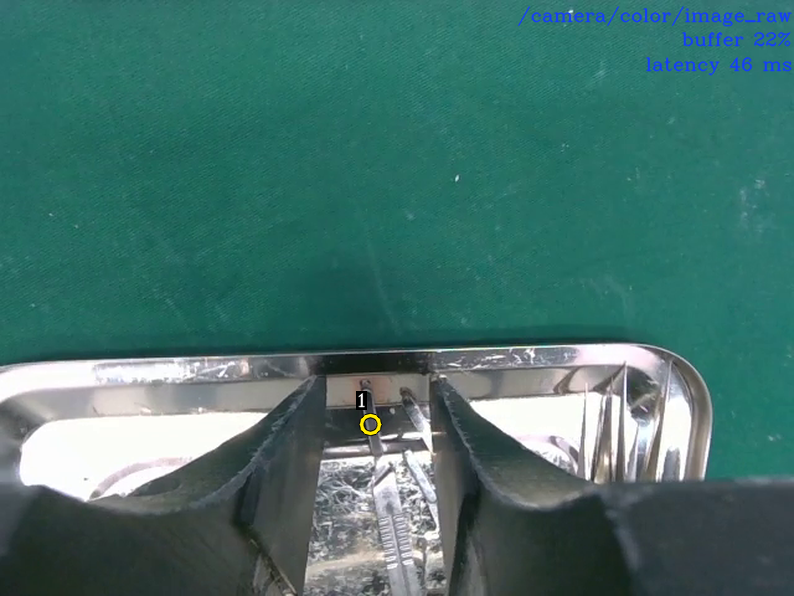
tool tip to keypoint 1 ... 20 millimeters
